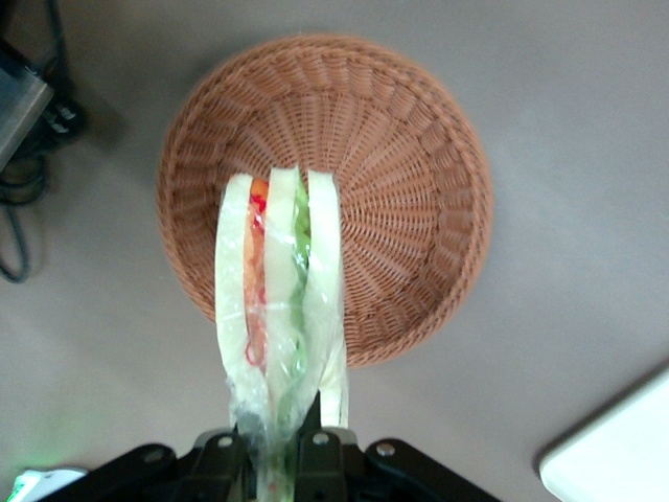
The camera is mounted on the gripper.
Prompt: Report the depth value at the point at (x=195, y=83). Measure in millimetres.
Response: Depth: 376 mm.

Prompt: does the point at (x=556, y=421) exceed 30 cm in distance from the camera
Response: Yes

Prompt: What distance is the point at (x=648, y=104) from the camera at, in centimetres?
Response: Approximately 34.1 cm.

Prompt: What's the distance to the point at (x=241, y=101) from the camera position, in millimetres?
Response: I'd estimate 347 mm.

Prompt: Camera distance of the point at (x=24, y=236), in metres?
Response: It's 0.449 m away.

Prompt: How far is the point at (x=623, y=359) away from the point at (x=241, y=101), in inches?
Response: They're about 17.8 in apart.

